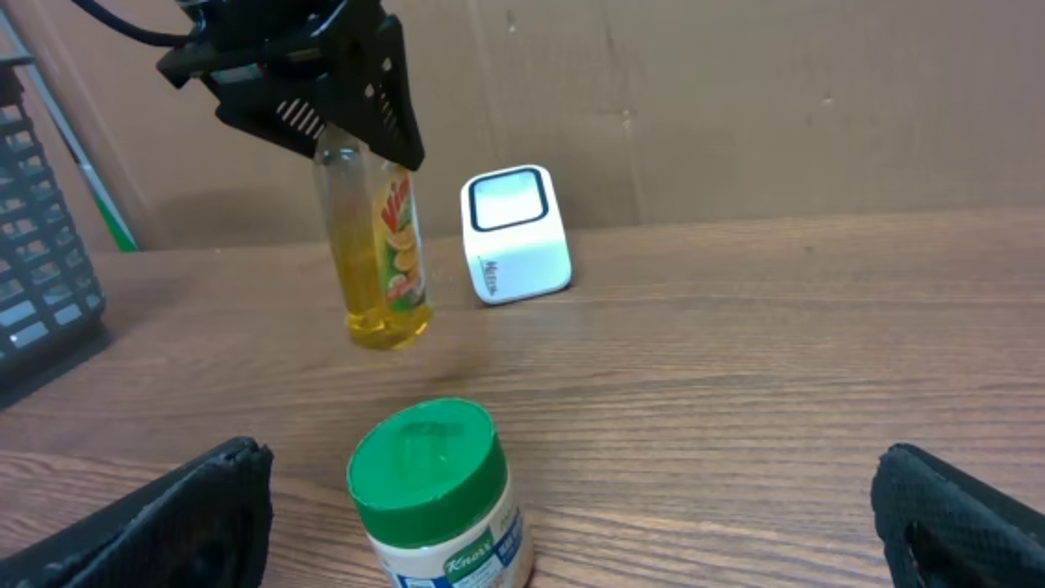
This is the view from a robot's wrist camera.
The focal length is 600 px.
**Question:** Planning a pinch grasp on the scanner seen at (510,230): how wide is it, in mm? Tell me briefly.
**Answer:** Best guess: 90 millimeters.

**Question:** The scanner seen at (510,230) to the bottle seen at (377,255), how far, in mm? Tell me briefly.
**Answer:** Approximately 199 millimeters.

**Question:** i need the depth for the scanner seen at (510,230)
(Unit: mm) Tell me briefly.
**Answer:** 535 millimeters, roughly.

